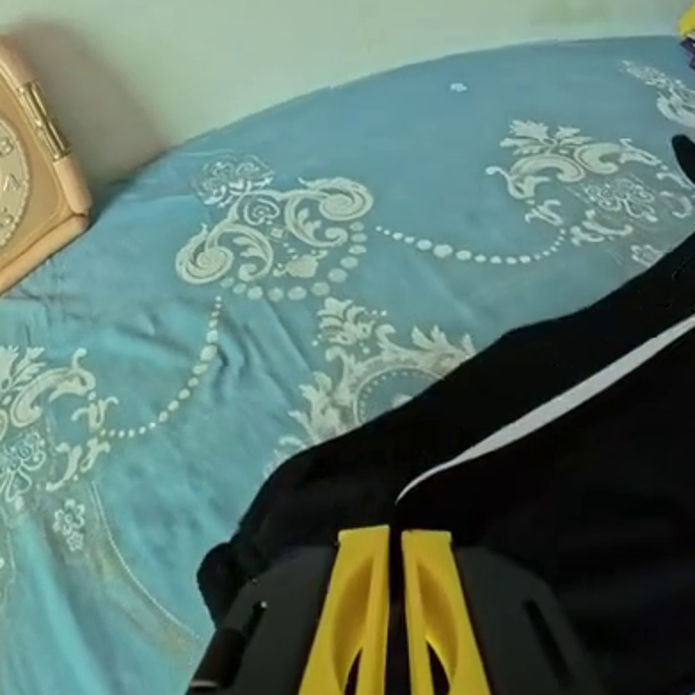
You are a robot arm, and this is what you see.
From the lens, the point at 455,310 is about 65.2 cm away.
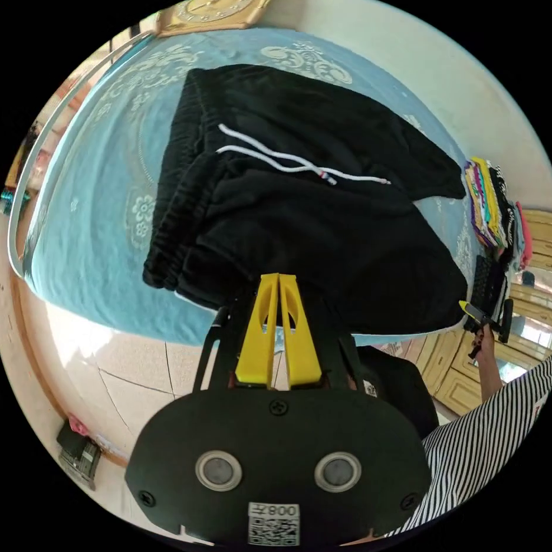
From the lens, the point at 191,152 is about 22.7 cm away.
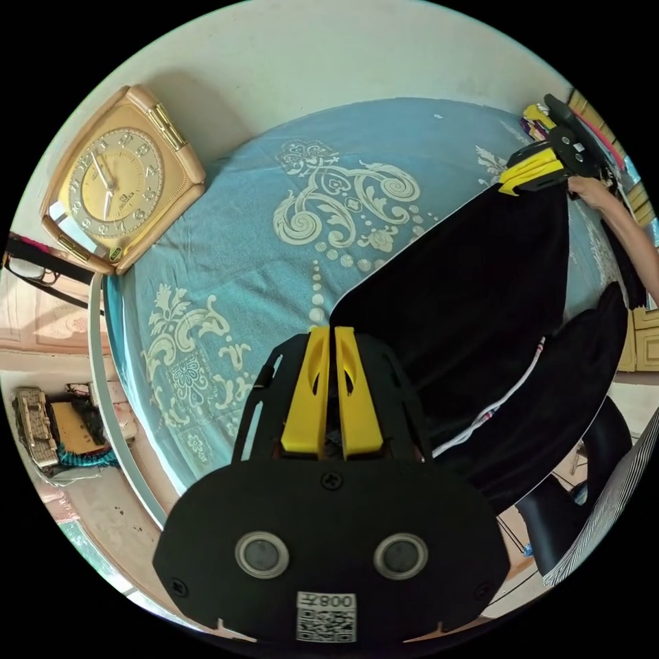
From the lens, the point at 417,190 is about 32.8 cm away.
